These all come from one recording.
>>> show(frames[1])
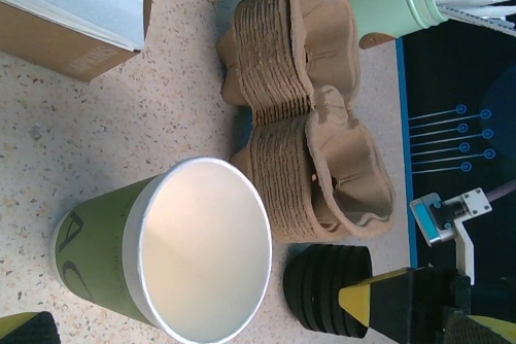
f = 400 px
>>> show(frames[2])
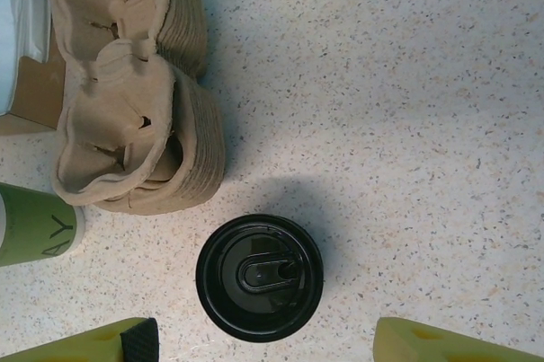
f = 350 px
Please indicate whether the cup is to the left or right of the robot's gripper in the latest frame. left
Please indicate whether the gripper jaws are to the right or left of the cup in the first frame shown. right
